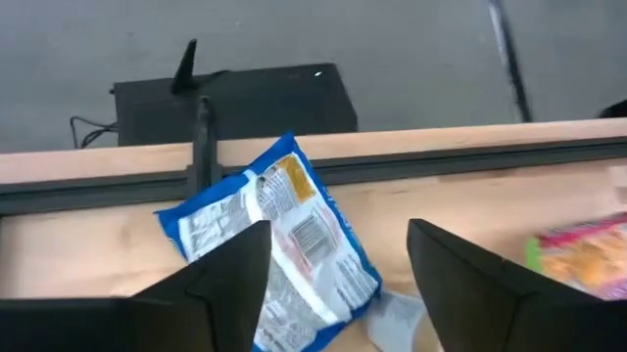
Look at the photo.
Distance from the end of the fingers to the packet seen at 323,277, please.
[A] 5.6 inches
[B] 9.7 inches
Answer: A
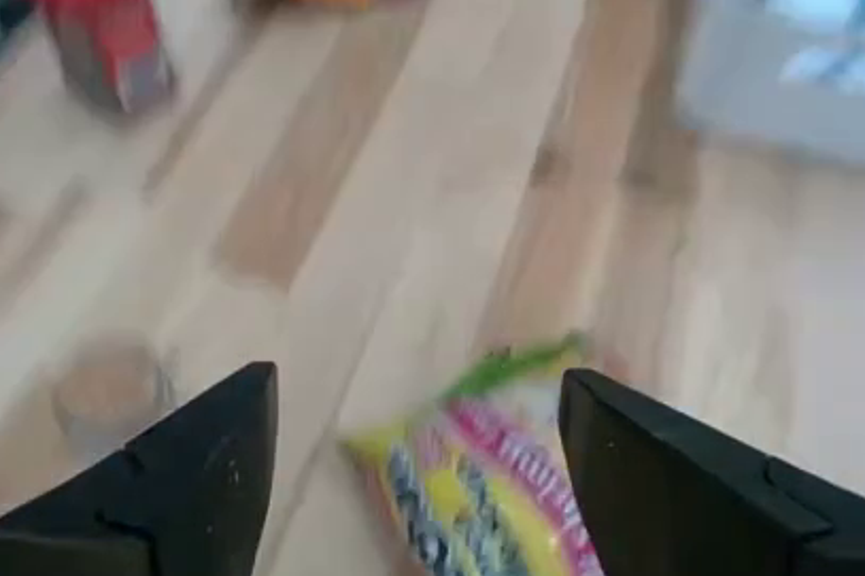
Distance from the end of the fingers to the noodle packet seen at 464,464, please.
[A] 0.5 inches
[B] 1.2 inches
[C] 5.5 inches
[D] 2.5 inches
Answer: C
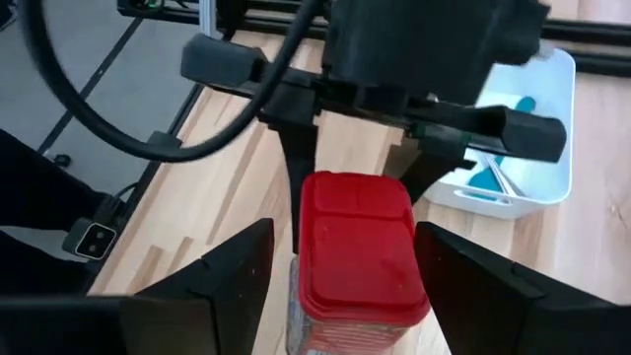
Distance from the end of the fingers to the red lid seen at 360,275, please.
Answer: 0.7 inches
